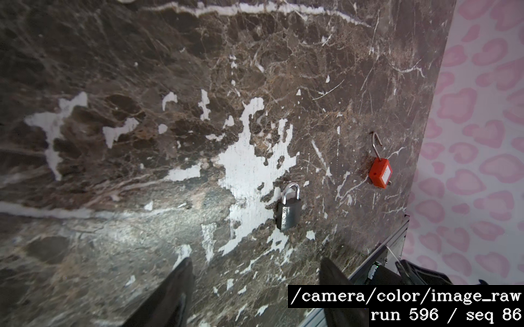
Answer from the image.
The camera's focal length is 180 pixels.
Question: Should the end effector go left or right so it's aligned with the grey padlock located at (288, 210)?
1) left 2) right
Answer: 2)

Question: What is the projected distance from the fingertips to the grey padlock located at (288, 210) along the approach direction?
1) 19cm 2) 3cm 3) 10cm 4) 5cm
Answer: 3)

